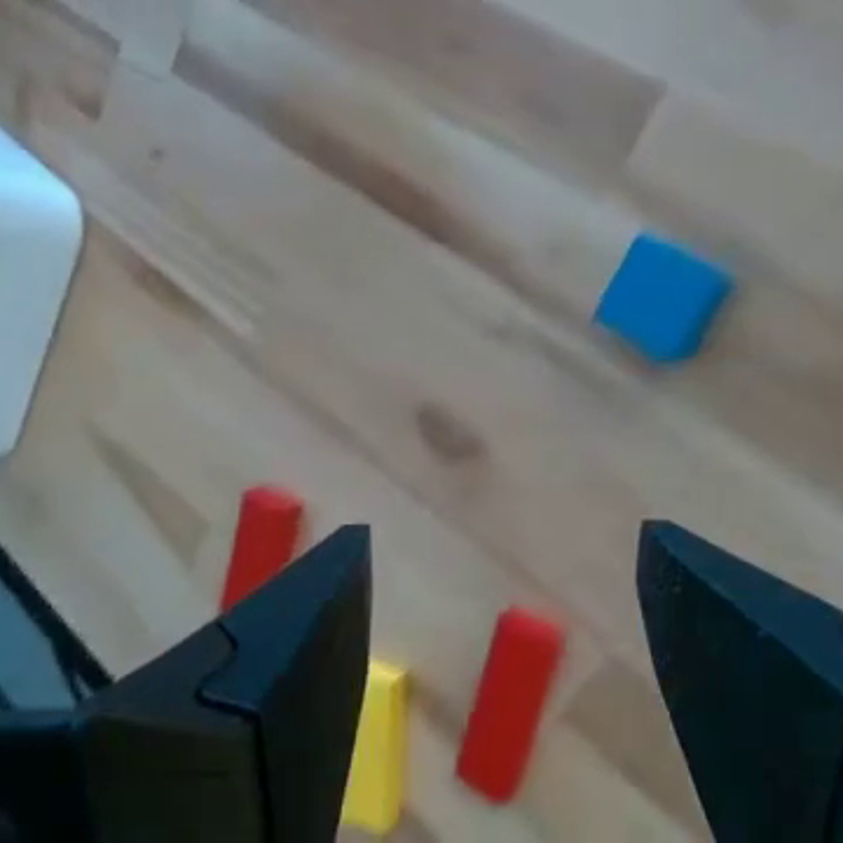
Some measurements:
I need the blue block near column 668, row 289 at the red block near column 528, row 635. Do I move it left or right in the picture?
Left.
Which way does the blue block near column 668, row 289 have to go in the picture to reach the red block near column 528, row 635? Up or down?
Down.
